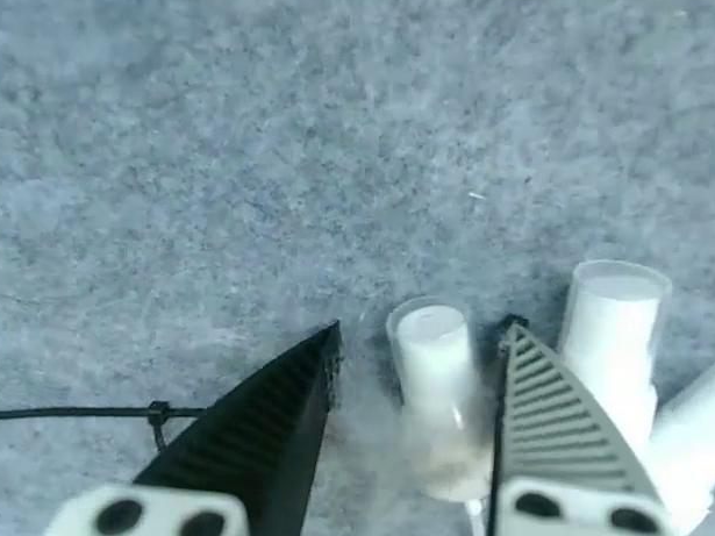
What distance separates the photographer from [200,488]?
84 mm

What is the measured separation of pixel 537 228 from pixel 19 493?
158mm

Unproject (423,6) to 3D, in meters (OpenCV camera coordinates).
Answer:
(0.011, -0.045, 0.090)

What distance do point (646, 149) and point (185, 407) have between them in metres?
0.12

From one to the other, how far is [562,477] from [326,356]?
5.3 cm

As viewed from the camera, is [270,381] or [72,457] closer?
[270,381]

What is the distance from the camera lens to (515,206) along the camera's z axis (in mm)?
104

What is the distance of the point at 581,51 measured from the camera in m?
0.09

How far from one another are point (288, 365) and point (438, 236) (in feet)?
0.14

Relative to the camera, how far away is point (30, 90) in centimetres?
10.0

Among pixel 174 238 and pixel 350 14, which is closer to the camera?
pixel 350 14

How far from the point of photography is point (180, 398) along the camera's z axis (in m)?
0.13

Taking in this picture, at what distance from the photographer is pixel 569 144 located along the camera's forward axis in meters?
0.10

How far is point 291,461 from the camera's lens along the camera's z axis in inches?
3.74

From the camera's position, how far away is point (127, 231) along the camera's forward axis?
0.11m

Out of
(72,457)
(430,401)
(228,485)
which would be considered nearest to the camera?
(228,485)

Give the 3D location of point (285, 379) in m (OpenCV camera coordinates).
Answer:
(-0.015, 0.023, 0.108)

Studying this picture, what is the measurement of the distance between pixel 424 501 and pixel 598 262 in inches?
3.07

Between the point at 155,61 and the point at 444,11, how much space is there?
53 mm

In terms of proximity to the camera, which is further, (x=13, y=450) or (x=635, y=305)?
(x=13, y=450)

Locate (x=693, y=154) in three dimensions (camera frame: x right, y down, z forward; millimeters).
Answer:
(63, -21, 98)

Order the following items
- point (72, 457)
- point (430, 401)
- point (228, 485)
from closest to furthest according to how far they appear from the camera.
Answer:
point (228, 485)
point (430, 401)
point (72, 457)

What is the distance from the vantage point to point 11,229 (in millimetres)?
113
